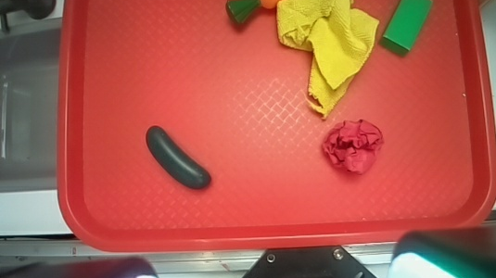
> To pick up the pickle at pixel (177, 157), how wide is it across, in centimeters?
Best guess: 2.2 cm.
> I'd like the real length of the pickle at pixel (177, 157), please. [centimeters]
Estimated 6.8 cm.
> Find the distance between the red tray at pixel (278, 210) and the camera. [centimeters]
It's 28.3 cm away.
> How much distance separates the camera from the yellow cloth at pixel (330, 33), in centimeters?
Approximately 27.5 cm.
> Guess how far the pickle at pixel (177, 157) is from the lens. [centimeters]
Approximately 26.2 cm.
